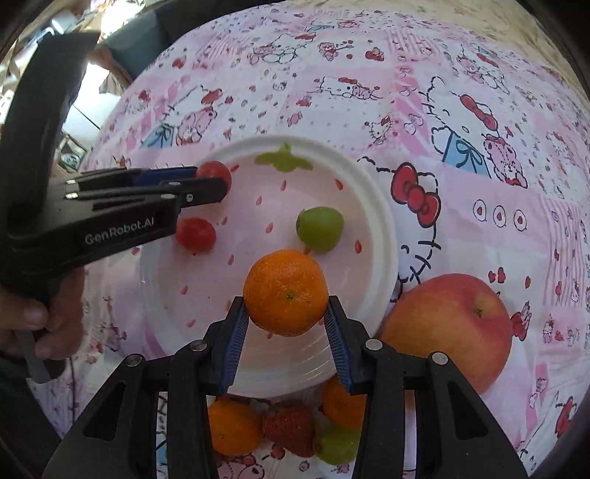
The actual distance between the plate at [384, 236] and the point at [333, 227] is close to 1.3 inches.
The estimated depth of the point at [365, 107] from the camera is 7.1 inches.
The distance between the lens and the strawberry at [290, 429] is 3.9 inches.
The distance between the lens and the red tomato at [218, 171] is 6.5 inches.
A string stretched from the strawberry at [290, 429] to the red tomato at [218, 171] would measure 7.3 inches.
